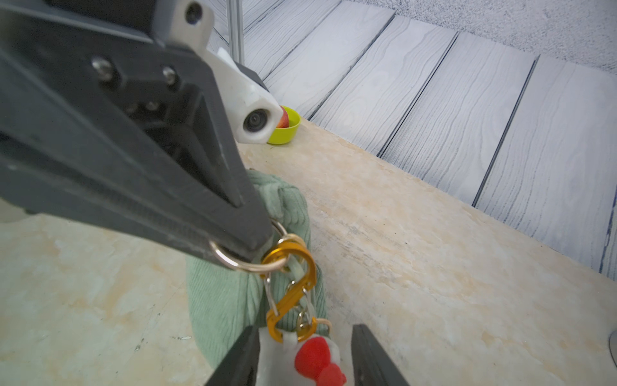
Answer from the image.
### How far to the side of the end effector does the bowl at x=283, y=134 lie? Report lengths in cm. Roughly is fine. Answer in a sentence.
With respect to the gripper tips, the lateral displacement of the bowl at x=283, y=134 is 5 cm to the left.

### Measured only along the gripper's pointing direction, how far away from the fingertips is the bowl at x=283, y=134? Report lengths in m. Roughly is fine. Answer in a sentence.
Ignoring sideways offset, the bowl at x=283, y=134 is ahead of the fingertips along the tool axis by 0.39 m.

